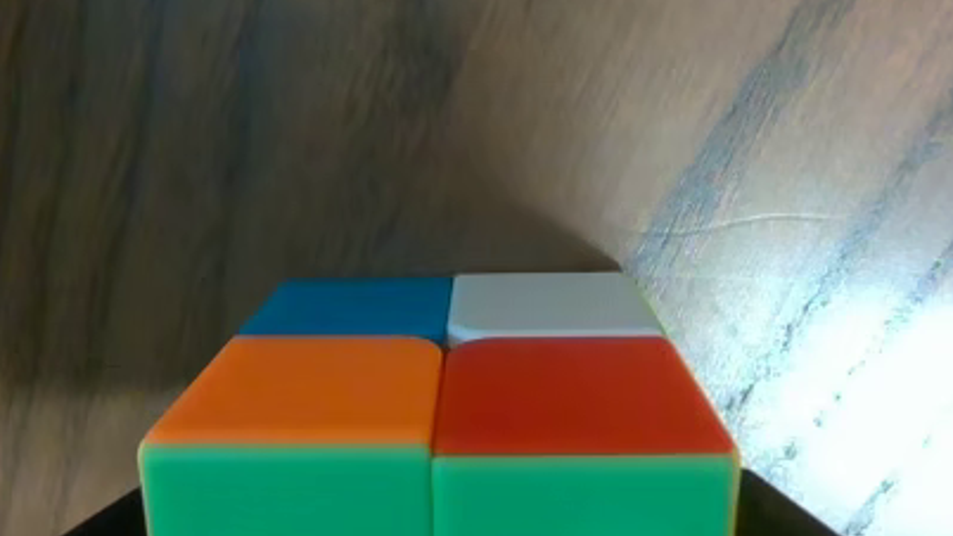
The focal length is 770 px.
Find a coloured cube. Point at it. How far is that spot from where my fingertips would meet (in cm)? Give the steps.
Where the fingertips would meet: pixel (458, 528), depth ≈ 9.5 cm
Coloured cube: pixel (285, 451), depth ≈ 6.4 cm
Ahead = object depth − fingertip depth = 6.4 − 9.5 = -3.1 cm
Right of the fingertips ≈ -1.4 cm
Down from the fingertips ≈ -1.8 cm
Distance = √(ahead² + right² + down²) = √((-3.1)² + (-1.4)² + (-1.8)²) = 3.8 cm
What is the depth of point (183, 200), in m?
0.109
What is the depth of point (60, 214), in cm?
11.0
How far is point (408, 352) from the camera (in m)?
0.082
